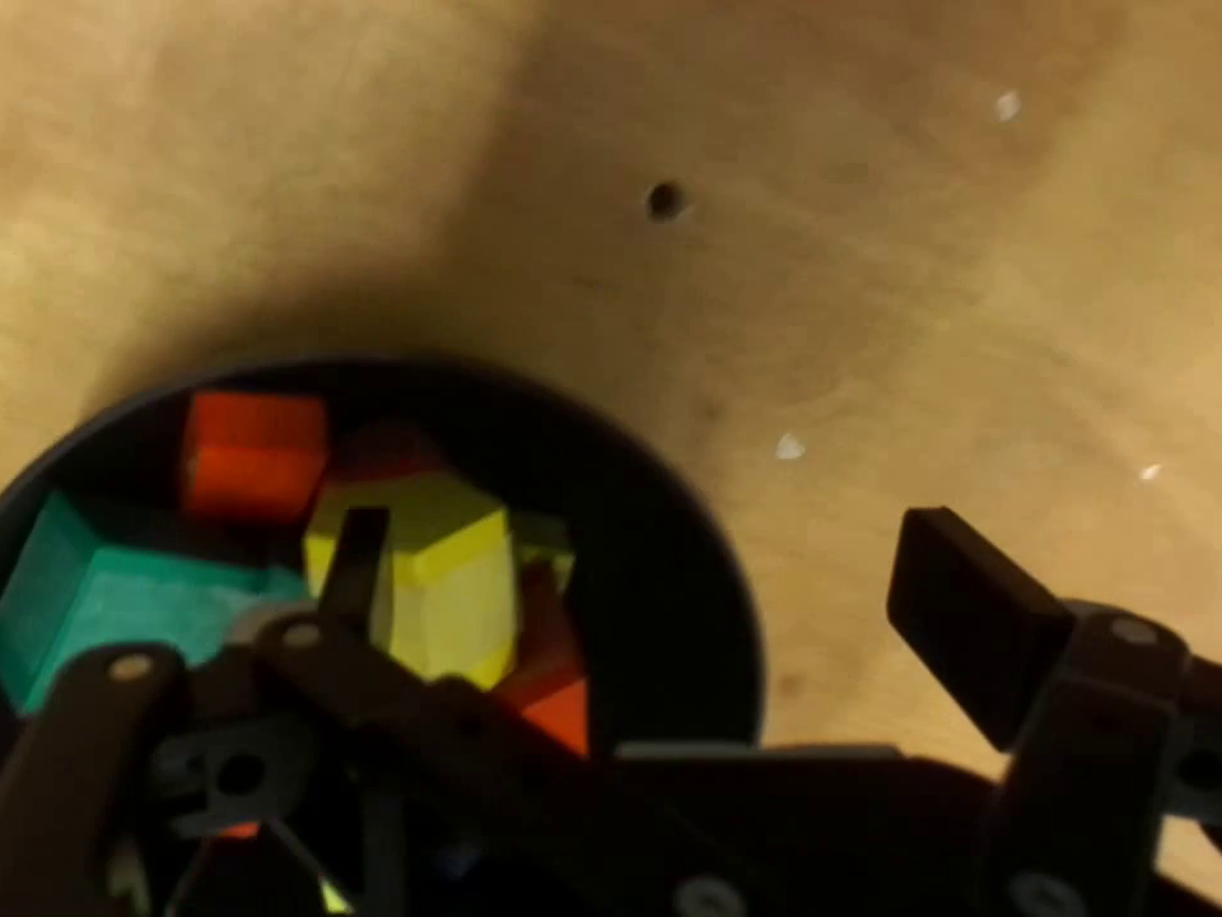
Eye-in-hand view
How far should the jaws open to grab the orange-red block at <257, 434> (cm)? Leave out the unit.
3.0
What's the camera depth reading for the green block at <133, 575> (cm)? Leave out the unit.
18.3
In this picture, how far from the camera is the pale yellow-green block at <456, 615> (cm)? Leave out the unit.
18.7
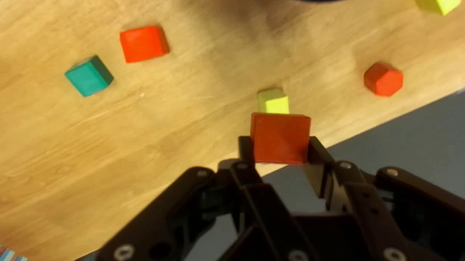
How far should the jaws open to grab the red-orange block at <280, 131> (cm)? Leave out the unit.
3.4
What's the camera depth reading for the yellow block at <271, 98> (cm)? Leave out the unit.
32.9
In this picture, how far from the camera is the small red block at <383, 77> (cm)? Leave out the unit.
32.2
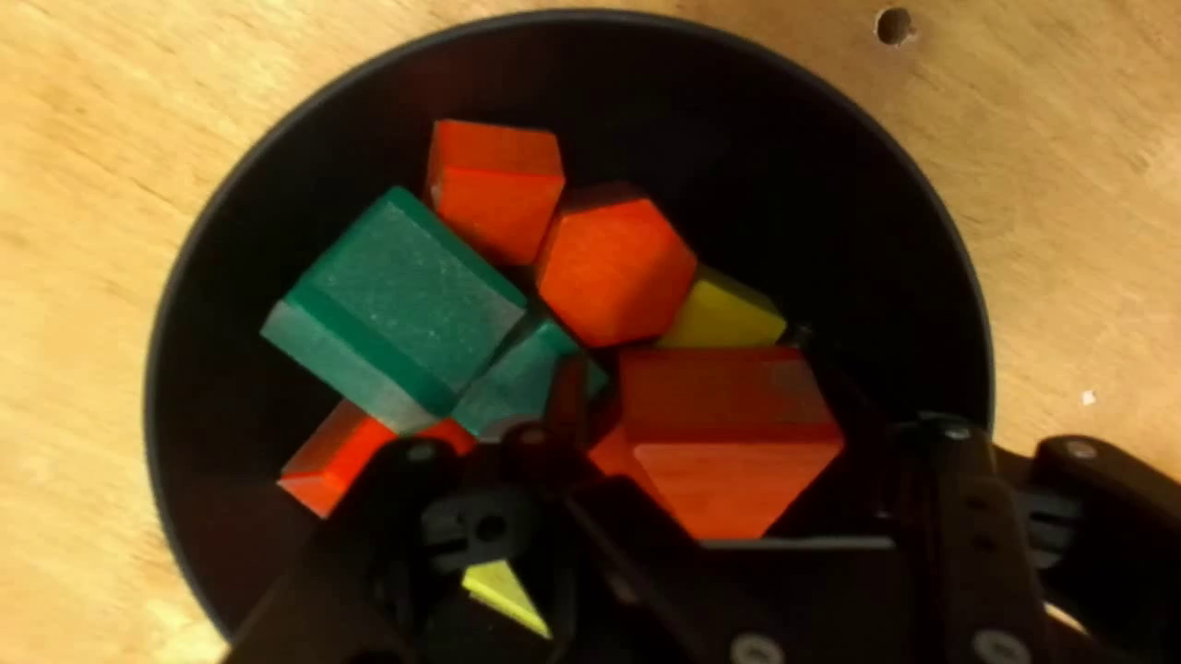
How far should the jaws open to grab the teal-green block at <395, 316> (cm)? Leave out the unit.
4.1
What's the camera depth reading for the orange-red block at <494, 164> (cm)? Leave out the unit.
15.0
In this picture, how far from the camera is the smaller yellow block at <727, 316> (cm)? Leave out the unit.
16.3
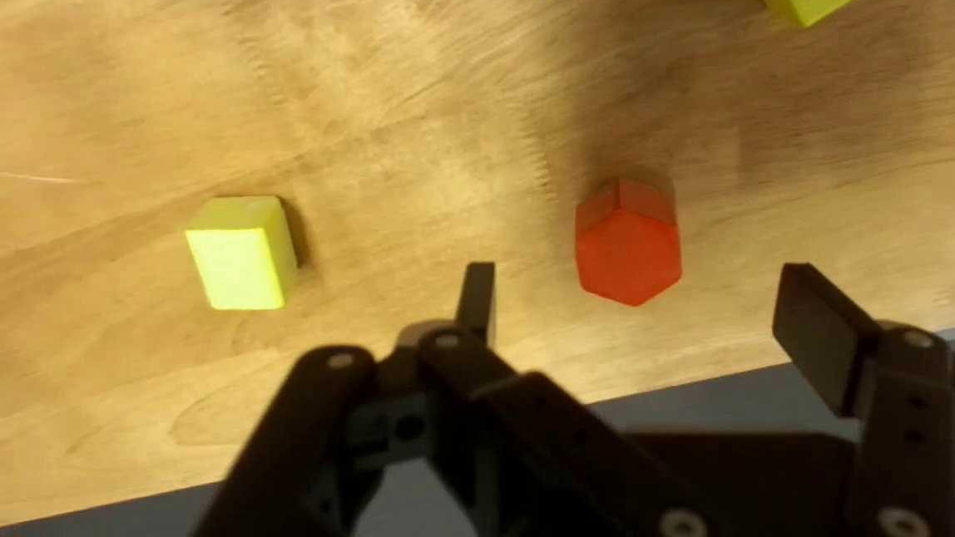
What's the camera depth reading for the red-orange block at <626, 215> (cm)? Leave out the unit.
19.8
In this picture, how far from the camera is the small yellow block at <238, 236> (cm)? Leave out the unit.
21.3
